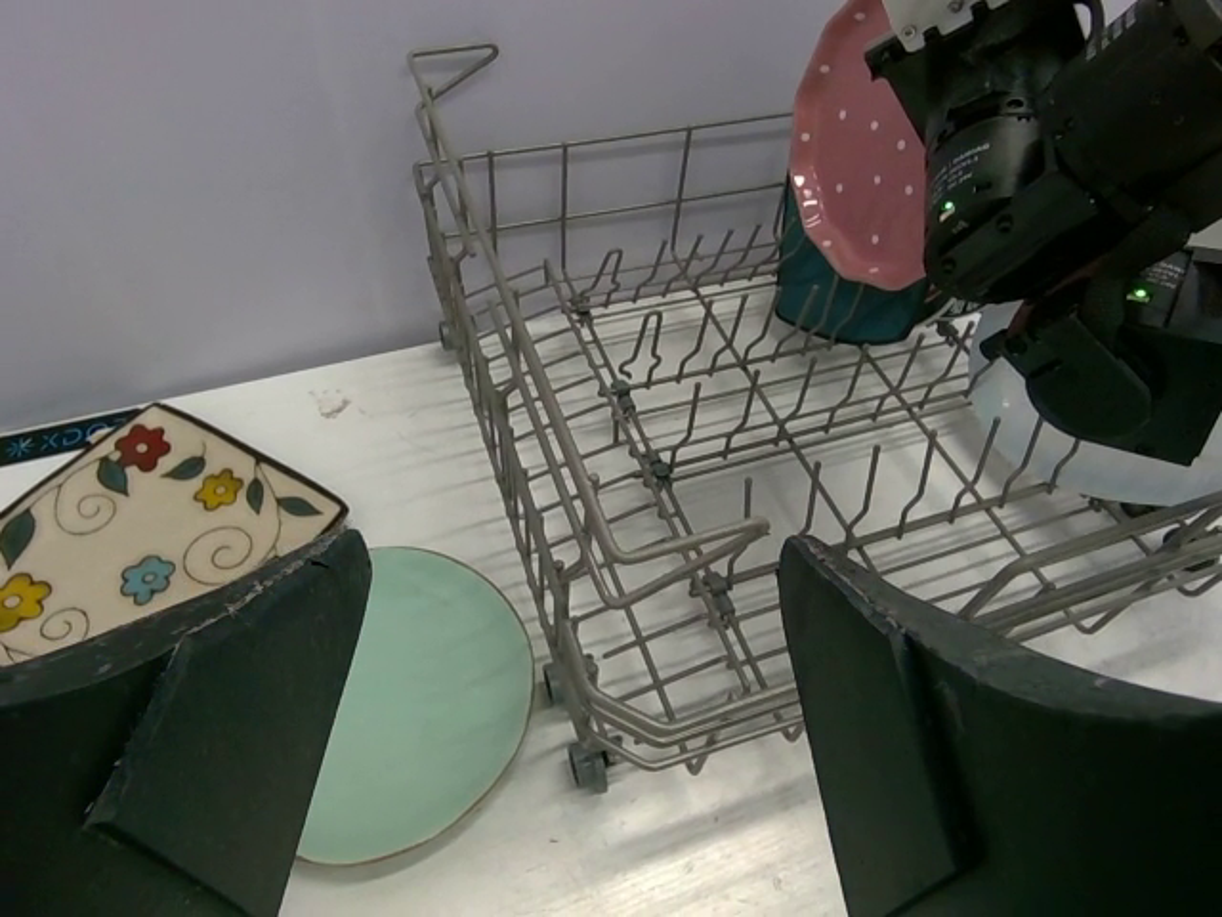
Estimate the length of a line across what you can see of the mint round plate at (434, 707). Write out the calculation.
Real span ≈ 18.0 cm
Edge pixels: (396, 852), (466, 569)
Apparent span = √((466 − 396)² + (852 − 569)²) = 292 px
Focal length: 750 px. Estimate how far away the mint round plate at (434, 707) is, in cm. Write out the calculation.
Distance from the camera = focal length × real span ÷ apparent span = 750 × 18.0 ÷ 292 = 46.2 cm
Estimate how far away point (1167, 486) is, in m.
0.480
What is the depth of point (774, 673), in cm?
49.0
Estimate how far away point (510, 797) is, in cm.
43.9
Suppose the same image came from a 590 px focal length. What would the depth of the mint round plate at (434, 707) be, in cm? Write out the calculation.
Distance from the camera = focal length × real span ÷ apparent span = 590 × 18.0 ÷ 292 = 36.4 cm
